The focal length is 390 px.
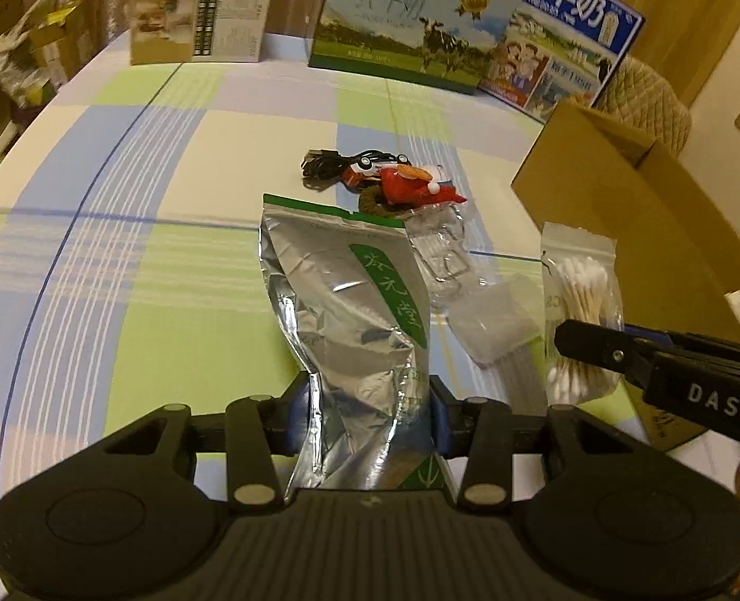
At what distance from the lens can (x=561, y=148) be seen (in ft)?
1.109

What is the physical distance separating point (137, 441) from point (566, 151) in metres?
0.398

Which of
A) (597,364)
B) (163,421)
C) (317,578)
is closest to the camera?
(317,578)

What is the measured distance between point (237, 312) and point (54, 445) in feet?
0.476

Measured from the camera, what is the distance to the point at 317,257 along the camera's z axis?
0.152m

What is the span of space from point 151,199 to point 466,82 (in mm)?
493

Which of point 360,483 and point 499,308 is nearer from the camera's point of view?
point 360,483

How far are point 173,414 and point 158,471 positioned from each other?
0.027m

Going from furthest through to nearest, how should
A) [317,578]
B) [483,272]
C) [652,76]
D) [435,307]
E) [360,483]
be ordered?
[652,76] → [483,272] → [435,307] → [360,483] → [317,578]

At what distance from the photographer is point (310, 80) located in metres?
0.446

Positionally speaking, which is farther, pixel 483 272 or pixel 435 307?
pixel 483 272

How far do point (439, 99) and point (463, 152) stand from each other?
5.50 inches

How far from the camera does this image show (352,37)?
44.1cm

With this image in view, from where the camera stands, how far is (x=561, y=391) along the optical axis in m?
0.182

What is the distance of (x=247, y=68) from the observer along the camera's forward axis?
1.402ft

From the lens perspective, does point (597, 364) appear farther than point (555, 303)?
No

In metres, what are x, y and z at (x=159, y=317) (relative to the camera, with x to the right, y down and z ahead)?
(-0.131, 0.012, 0.221)

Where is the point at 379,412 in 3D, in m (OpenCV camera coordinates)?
(0.003, 0.036, 0.125)

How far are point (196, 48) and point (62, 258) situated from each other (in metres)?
0.341

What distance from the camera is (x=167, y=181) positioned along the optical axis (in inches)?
11.26

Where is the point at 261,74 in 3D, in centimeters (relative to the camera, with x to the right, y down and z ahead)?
(-13.9, -28.5, 42.6)

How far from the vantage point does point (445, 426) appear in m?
0.107

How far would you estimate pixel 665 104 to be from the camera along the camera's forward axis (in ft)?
2.036
